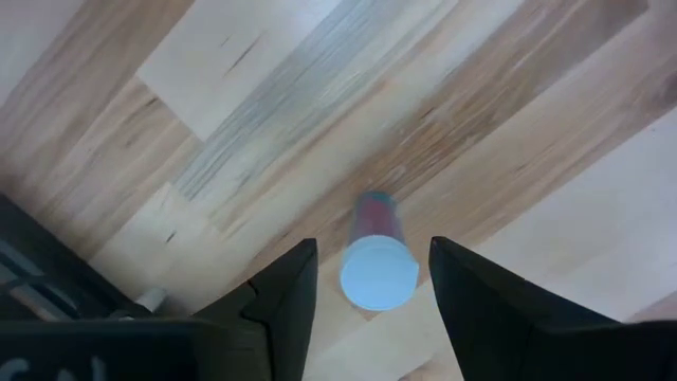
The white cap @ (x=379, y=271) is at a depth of 0.115 m.
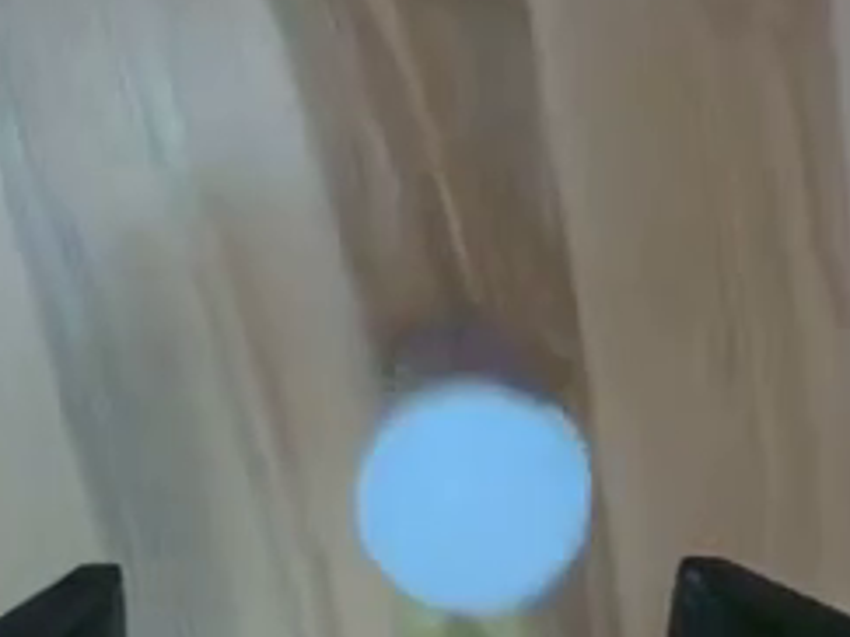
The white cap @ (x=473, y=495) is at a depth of 0.125 m.
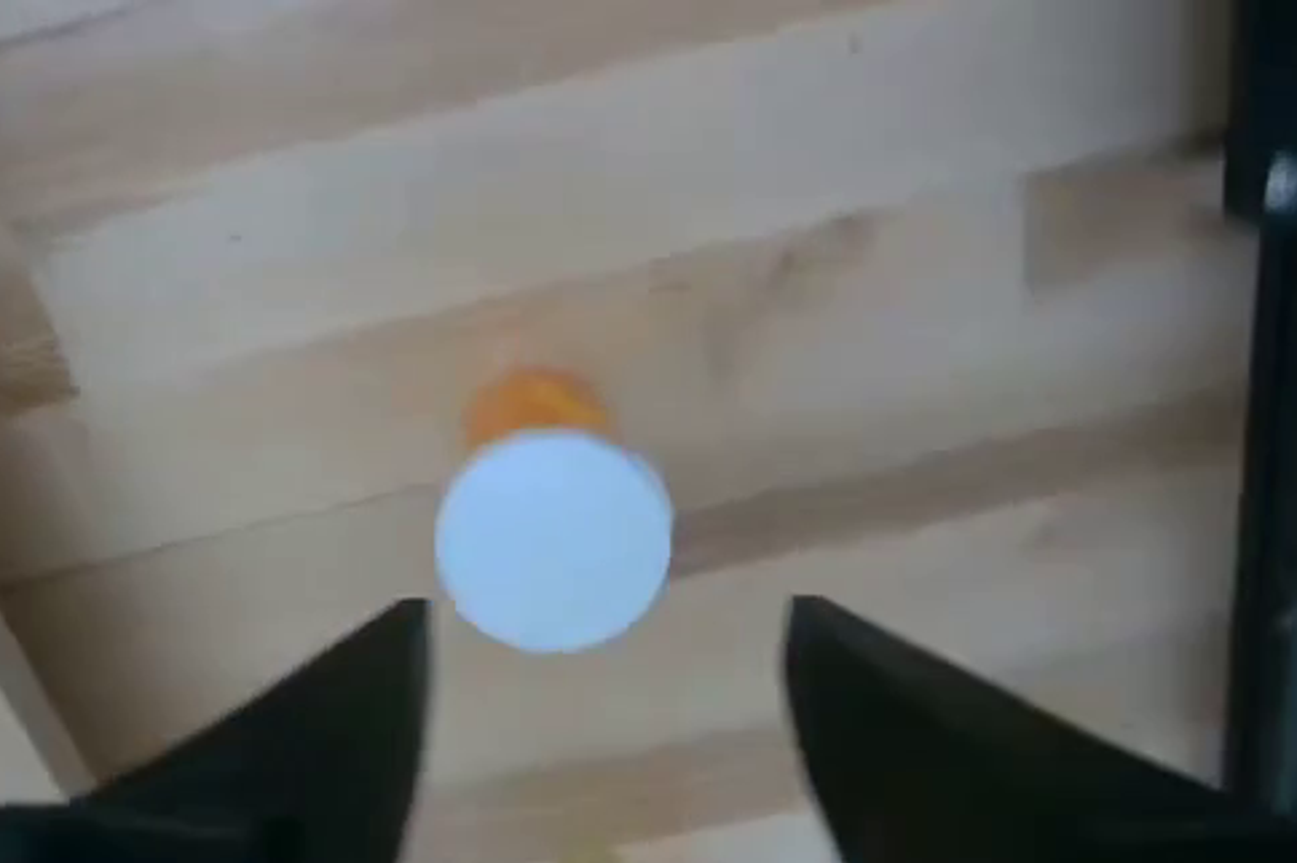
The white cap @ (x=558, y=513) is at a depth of 0.163 m.
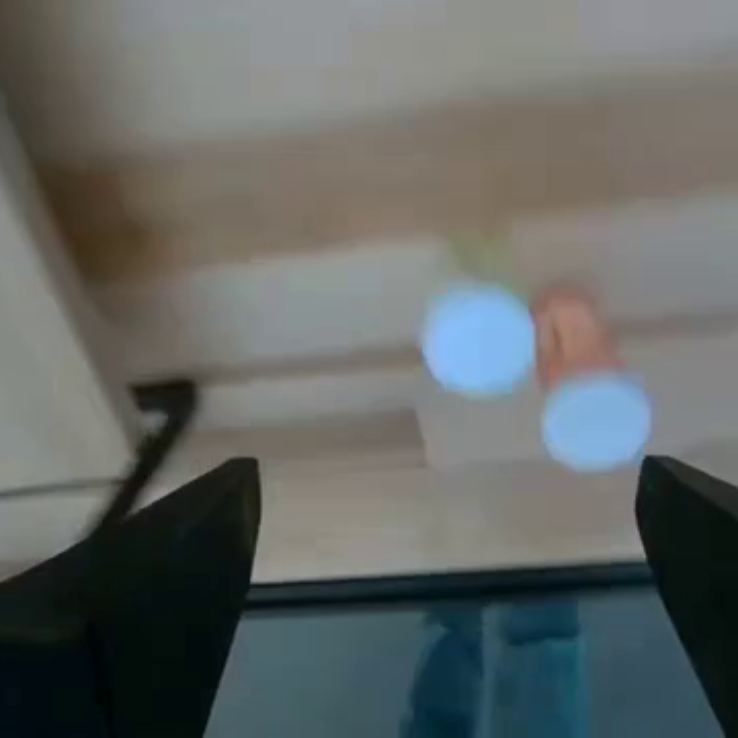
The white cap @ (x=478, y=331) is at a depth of 0.155 m.
